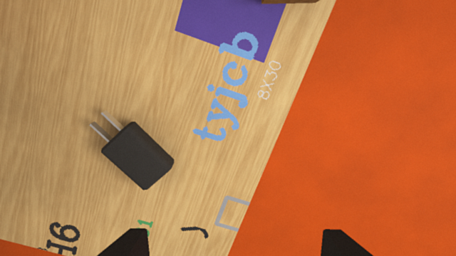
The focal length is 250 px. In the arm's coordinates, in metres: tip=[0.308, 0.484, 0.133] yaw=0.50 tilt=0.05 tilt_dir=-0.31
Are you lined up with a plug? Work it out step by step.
Plug: pixel (135, 152)
Spot straight below the gripper: (229, 142)
Offset right in the picture ≈ -0.068 m
Offset up in the picture ≈ 0.000 m
Picture right, in the arm's axes = (cos(yaw), sin(yaw)) = (cos(0.50), sin(0.50)) = (0.878, 0.479)
Picture up, in the arm's axes = (-sin(yaw), cos(yaw)) = (-0.479, 0.878)
Move = offset right × picture right + offset up × picture up = -0.068 × (0.878, 0.479) + 0.000 × (-0.479, 0.878) = (-0.060, -0.033) m
New position = tip + move = (0.308, 0.484) + (-0.060, -0.033) = (0.248, 0.451) m
Distance to move = √((-0.060)² + (-0.033)²) = 0.068 m
Lined up (within 0.02 m)? 0.068 ≥ 0.02, so no
